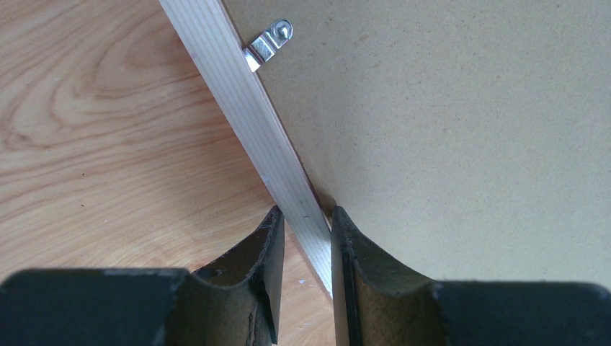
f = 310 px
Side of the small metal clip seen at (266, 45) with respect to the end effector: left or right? left
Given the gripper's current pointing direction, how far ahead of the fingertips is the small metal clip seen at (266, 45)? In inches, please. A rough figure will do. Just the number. 1
